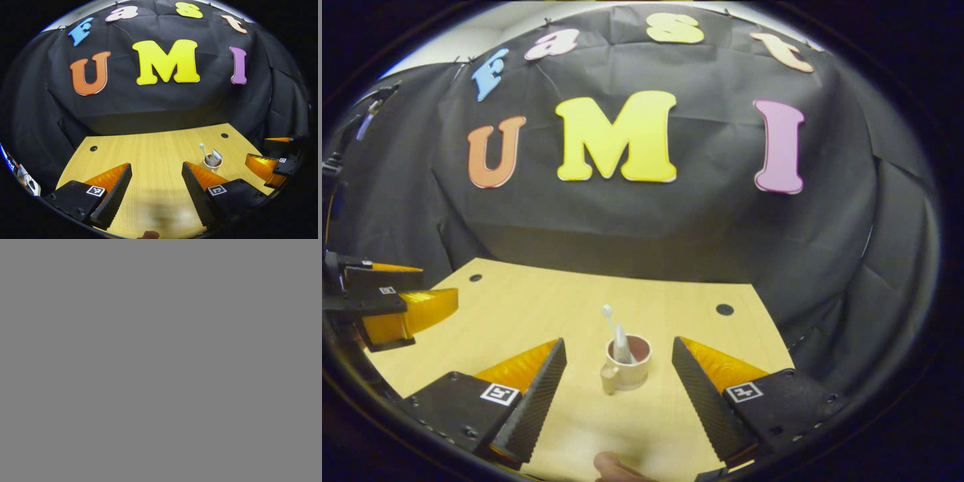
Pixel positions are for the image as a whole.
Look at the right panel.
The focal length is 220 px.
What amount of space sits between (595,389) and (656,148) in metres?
0.650

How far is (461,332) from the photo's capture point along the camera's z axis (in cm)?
34.5

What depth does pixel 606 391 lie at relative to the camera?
11.02 inches

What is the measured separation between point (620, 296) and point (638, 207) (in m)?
0.298

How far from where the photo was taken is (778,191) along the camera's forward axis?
0.508m

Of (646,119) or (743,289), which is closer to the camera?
(646,119)

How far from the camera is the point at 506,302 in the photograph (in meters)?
0.504

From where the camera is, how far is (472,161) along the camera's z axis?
2.019 ft

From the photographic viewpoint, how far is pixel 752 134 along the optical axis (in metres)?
0.464

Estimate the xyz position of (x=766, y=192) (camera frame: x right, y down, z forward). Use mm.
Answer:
(351, -153, 519)

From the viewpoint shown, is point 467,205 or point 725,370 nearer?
point 725,370

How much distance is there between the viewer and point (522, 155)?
0.605 metres

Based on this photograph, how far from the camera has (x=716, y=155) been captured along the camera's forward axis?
0.509 meters

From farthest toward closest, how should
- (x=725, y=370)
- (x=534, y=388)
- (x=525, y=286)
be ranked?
(x=525, y=286), (x=725, y=370), (x=534, y=388)

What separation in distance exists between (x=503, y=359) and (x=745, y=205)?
2.431 feet

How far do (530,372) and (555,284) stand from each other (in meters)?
0.589

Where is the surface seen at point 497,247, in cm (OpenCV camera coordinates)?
(-58.8, 2.6, 72.5)
